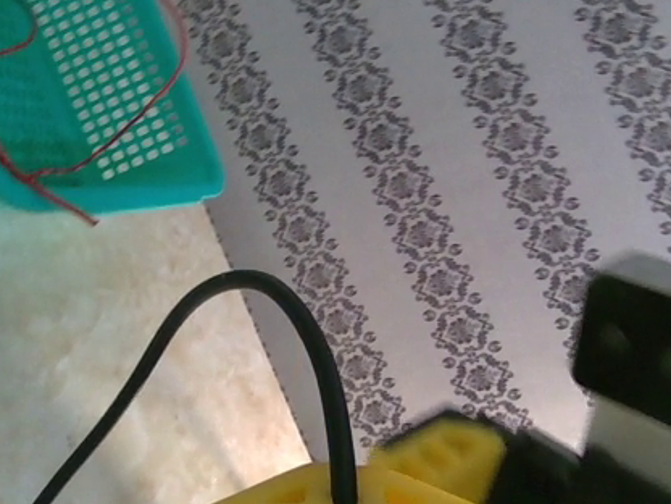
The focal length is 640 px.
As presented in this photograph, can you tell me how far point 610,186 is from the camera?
0.668 m

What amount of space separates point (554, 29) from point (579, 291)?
0.279 meters

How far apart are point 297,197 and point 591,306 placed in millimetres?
592

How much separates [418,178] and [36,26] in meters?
0.408

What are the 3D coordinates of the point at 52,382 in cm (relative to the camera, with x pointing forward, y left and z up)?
(41.5, 18.6, -8.5)

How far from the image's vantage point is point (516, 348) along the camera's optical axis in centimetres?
71.4

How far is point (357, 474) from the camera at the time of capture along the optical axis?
0.085 meters

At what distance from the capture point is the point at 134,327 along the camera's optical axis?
0.517 metres

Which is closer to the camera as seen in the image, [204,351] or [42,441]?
[42,441]

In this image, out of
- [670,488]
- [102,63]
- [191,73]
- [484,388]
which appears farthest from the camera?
[191,73]

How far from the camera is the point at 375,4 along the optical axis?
71.1cm

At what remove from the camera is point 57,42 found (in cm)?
52.6

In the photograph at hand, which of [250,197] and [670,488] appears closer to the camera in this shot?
[670,488]

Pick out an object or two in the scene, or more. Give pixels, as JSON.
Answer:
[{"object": "black cable", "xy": [239, 286]}]

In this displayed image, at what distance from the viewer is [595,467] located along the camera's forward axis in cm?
19.4

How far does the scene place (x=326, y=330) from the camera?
769mm

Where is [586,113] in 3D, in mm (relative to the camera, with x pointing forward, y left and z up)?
(666, -264, 145)

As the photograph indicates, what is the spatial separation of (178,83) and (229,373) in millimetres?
279
